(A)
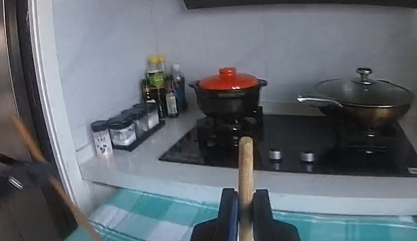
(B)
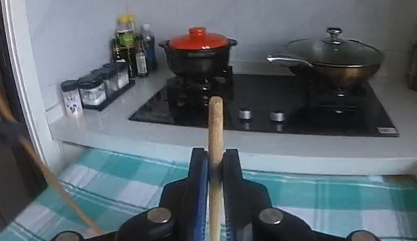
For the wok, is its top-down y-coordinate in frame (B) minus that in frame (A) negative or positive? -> Negative.
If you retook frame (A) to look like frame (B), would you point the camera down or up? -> Down.
